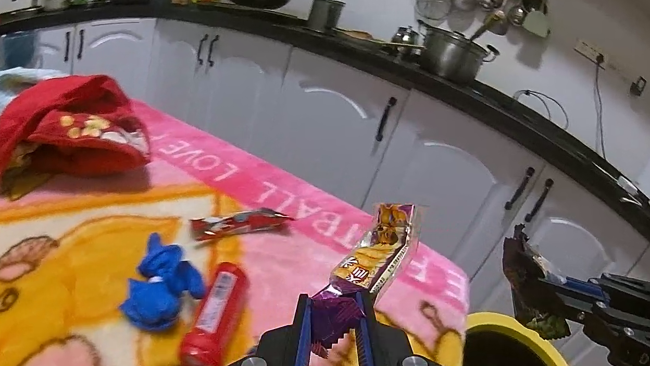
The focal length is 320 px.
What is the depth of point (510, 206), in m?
0.715
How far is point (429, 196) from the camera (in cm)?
83.3
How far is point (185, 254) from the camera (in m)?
0.279
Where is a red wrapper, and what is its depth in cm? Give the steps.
Pixel: (237, 226)
Opposite edges: (192, 230), (290, 215)
Size in the image = √((290 - 192)² + (230 - 215)²) = 99 px
Real size ≈ 10.3 cm
Depth = focal length · real size / size in the image = 320 · 10.3 / 99 = 33.3 cm
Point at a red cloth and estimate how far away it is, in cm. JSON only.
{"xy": [70, 132], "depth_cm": 24.6}
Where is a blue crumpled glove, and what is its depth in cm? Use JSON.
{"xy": [161, 283], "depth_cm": 21.2}
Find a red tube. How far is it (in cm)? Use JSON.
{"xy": [216, 320], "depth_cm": 20.6}
